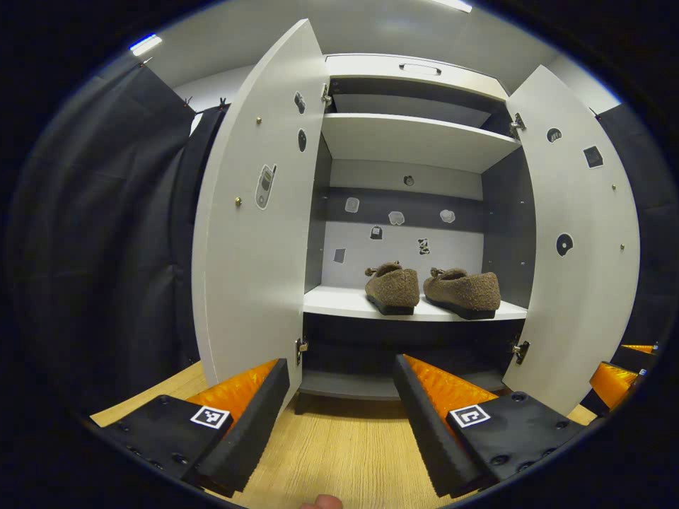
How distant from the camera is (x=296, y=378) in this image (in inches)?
15.06

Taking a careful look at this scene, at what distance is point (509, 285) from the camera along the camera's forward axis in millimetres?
448

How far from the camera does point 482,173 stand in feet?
1.960

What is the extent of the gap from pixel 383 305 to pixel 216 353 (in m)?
0.290

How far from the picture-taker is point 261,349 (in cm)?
23.9

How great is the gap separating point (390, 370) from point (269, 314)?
403 millimetres

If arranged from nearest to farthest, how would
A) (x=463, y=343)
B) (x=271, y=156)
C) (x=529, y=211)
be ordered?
(x=271, y=156)
(x=529, y=211)
(x=463, y=343)

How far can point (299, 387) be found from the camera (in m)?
0.419

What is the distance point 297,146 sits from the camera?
0.984ft

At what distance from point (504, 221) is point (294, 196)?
53.5cm

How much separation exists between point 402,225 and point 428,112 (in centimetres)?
41.0

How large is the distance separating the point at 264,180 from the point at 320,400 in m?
0.632

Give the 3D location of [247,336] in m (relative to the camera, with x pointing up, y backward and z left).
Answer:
(-0.096, -0.208, 0.096)

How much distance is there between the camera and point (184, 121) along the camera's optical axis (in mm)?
768

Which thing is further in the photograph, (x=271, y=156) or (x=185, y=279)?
(x=185, y=279)

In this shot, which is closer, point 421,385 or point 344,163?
point 421,385

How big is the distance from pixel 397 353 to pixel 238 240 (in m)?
0.594

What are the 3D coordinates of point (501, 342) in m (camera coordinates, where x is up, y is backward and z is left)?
(-0.253, -0.428, -0.416)

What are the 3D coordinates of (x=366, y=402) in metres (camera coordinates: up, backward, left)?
(-0.476, -0.510, -0.077)

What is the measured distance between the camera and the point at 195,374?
55.9cm

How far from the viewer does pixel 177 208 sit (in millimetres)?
774

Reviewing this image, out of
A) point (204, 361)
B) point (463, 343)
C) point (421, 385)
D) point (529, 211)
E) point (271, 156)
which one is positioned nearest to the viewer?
point (421, 385)

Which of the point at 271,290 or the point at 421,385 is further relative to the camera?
the point at 271,290
